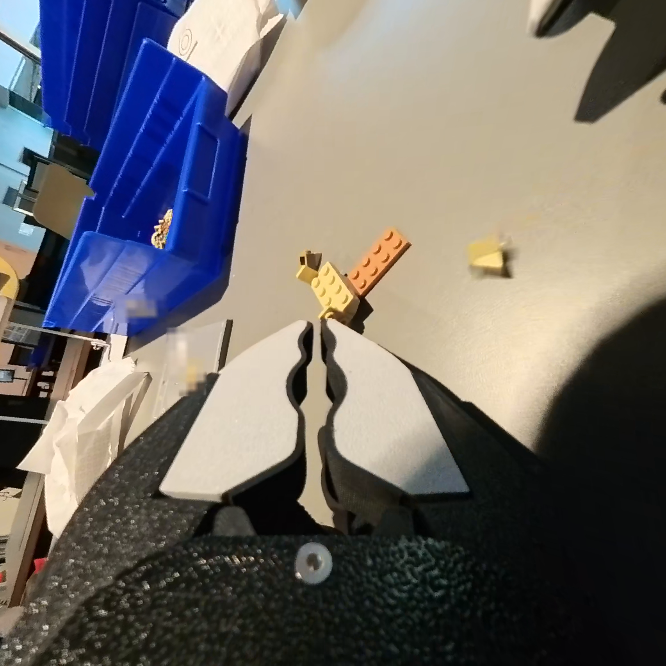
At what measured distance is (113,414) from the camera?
365 mm

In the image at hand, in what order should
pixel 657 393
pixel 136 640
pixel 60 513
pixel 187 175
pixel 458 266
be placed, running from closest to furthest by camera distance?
pixel 136 640
pixel 657 393
pixel 458 266
pixel 187 175
pixel 60 513

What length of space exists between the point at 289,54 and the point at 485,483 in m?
0.40

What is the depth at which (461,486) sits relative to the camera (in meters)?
0.06

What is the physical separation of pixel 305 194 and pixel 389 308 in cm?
12.5

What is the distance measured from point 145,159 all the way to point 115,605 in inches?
19.24

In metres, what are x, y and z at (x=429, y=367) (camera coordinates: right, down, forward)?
(0.038, 0.014, 0.126)

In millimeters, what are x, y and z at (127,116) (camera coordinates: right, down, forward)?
(-230, -240, 354)

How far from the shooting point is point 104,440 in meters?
0.36

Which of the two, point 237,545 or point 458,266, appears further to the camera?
point 458,266

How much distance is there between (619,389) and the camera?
87 millimetres

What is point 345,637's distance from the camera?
0.130ft

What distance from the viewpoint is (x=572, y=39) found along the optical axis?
0.12 meters

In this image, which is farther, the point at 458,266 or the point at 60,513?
the point at 60,513

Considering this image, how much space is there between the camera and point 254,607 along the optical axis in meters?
0.04

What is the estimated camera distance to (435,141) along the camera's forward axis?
0.16 metres

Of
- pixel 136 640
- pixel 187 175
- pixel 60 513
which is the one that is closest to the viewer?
pixel 136 640

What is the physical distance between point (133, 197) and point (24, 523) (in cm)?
175.9

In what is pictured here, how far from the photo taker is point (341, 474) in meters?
0.07

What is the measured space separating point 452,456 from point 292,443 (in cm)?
3.6

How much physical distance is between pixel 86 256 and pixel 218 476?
26.4 cm

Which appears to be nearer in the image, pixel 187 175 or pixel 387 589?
pixel 387 589

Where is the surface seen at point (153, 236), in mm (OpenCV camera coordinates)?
(-286, -152, 496)
